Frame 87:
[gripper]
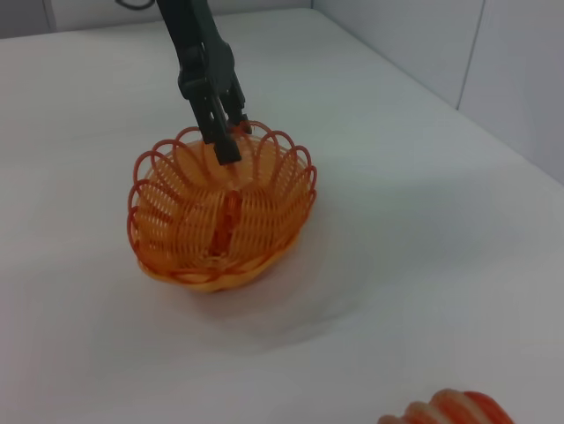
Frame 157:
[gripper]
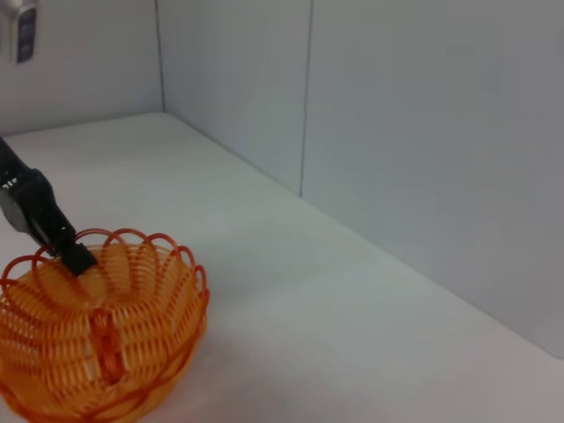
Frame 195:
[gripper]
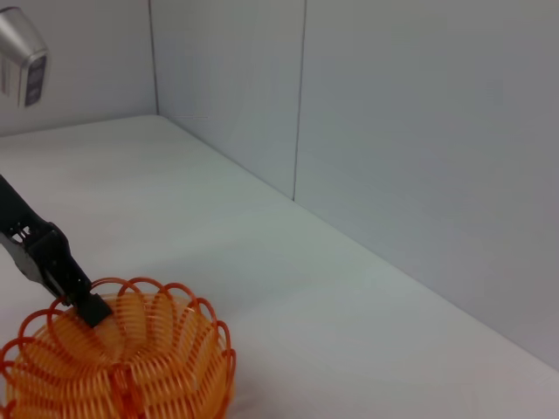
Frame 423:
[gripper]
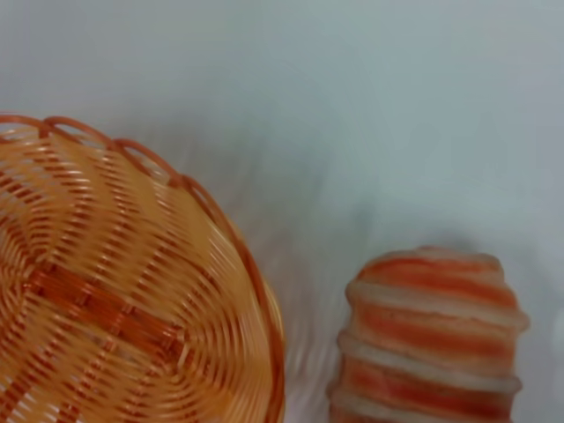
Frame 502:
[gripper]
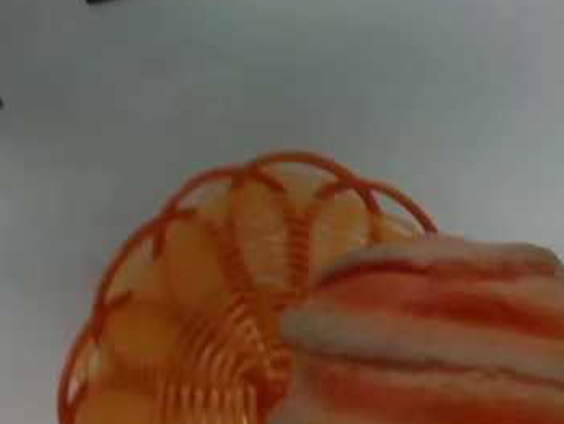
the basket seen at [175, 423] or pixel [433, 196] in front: the basket seen at [175, 423]
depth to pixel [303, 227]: 29.4 cm
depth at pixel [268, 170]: 28.8 cm
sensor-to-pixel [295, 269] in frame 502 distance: 29.7 cm
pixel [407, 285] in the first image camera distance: 38.0 cm
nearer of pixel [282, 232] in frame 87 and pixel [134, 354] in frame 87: pixel [134, 354] in frame 87
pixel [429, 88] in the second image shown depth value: 44.8 cm
